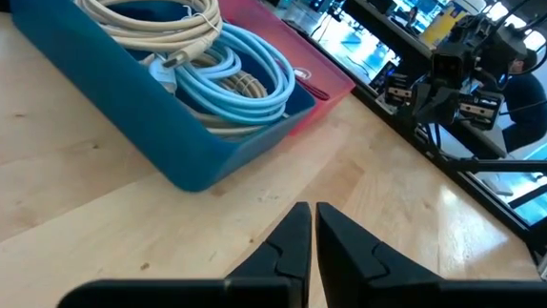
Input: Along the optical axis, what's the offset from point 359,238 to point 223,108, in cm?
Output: about 16.4 cm
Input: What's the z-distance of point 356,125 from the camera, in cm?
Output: about 55.9 cm
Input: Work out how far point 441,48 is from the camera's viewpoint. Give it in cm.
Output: about 48.6 cm
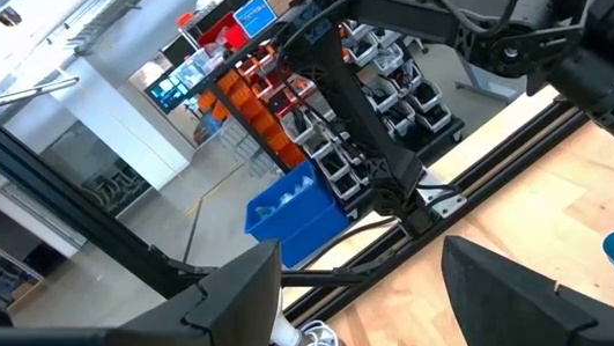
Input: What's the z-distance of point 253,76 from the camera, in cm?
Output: about 230.0 cm
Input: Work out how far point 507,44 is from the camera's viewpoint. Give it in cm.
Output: about 31.9 cm
